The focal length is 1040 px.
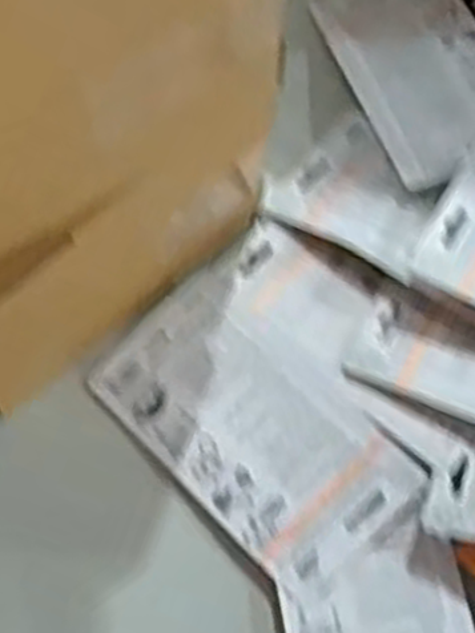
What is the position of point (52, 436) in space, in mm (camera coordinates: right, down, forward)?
(-118, 77, 651)

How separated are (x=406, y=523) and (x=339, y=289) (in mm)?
159

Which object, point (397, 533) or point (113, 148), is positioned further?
point (397, 533)

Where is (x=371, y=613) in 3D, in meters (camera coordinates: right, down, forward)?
(0.079, 0.175, 0.602)

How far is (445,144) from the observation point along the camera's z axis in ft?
2.308

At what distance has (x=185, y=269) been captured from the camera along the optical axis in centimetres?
68.7

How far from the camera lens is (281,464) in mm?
634

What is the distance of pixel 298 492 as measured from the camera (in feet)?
2.061

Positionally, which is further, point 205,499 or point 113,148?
point 205,499

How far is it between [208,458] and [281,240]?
6.40 inches

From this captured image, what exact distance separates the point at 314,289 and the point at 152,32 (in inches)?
10.73

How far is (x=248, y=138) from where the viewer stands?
61.7cm

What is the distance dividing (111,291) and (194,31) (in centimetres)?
20.3

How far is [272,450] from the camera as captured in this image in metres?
0.637

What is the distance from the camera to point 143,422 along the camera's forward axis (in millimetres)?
652

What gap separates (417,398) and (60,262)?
24.0 centimetres

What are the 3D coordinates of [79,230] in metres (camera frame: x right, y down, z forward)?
(-0.084, -0.045, 0.549)

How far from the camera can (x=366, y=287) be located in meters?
0.686

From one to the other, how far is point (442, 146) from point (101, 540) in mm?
340

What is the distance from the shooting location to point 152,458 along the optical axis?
25.37 inches
